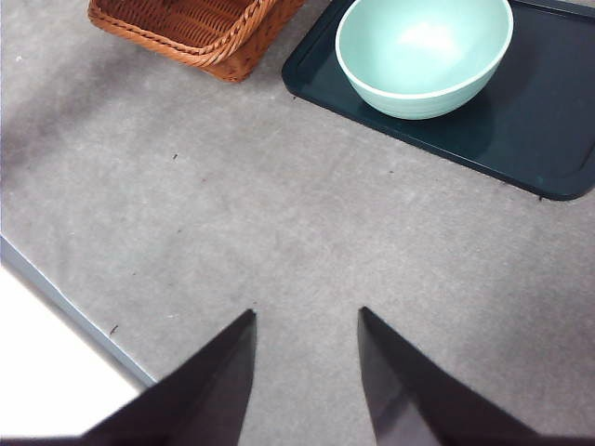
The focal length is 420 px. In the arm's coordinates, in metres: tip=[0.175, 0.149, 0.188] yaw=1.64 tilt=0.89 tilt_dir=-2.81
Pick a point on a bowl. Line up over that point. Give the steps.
Bowl: pixel (416, 58)
Spot straight below the gripper: (385, 386)
Offset right in the image: about 0.049 m
Offset up in the image: about 0.254 m
Image right, in the arm's axes = (cos(yaw), sin(yaw)) = (cos(1.64), sin(1.64)) = (-0.069, 0.998)
Image up, in the arm's axes = (-sin(yaw), cos(yaw)) = (-0.998, -0.069)
Move = offset right * image right + offset up * image up = 0.049 * (-0.069, 0.998) + 0.254 * (-0.998, -0.069) = (-0.257, 0.031) m
New position = tip + move = (0.175, 0.149) + (-0.257, 0.031) = (-0.082, 0.180) m
Length of the move = sqrt((-0.257)^2 + 0.031^2) = 0.259 m
Lined up before the move (within 0.02 m)? 0.259 >= 0.02, so no
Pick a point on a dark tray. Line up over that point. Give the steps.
Dark tray: pixel (525, 132)
Spot straight below the gripper: (385, 386)
Offset right in the image: about 0.115 m
Offset up in the image: about 0.169 m
Image right, in the arm's axes = (cos(yaw), sin(yaw)) = (cos(1.64), sin(1.64)) = (-0.069, 0.998)
Image up, in the arm's axes = (-sin(yaw), cos(yaw)) = (-0.998, -0.069)
Move = offset right * image right + offset up * image up = 0.115 * (-0.069, 0.998) + 0.169 * (-0.998, -0.069) = (-0.177, 0.103) m
New position = tip + move = (0.175, 0.149) + (-0.177, 0.103) = (-0.002, 0.252) m
Length of the move = sqrt((-0.177)^2 + 0.103^2) = 0.205 m
Lined up before the move (within 0.02 m)? 0.205 >= 0.02, so no
